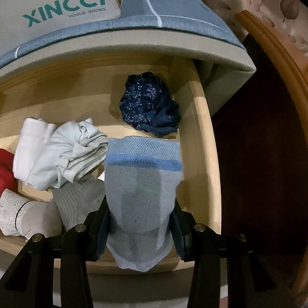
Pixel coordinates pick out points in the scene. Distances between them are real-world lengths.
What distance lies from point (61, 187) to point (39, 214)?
0.141ft

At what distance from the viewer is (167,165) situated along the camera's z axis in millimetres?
88

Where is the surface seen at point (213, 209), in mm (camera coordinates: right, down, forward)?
(61, 54, 136)

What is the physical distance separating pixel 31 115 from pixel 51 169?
0.508 feet

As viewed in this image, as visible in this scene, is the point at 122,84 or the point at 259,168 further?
the point at 122,84

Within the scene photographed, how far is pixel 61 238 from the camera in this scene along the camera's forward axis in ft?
0.212

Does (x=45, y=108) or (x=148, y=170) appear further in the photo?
(x=45, y=108)

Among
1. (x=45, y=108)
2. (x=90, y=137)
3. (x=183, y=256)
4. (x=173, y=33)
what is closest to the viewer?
(x=183, y=256)

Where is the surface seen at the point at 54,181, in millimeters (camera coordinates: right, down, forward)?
(-112, 30, 142)

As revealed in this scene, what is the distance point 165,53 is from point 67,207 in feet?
0.615

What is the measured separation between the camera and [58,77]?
0.219 m

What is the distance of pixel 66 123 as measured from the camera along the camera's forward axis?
0.541 feet

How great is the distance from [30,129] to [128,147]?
6.52 inches

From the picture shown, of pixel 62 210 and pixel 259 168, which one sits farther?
pixel 259 168

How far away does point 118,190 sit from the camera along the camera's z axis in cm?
8.6

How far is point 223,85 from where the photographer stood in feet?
0.477

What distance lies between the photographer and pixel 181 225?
8.0cm

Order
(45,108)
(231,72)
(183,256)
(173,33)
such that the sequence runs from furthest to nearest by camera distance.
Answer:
(45,108) → (231,72) → (173,33) → (183,256)

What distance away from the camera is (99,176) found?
193 millimetres

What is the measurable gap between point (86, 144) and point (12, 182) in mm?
147

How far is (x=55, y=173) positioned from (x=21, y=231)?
0.275ft

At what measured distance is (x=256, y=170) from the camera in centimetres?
19.4

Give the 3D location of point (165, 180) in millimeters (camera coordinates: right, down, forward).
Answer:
(7, 16, 88)
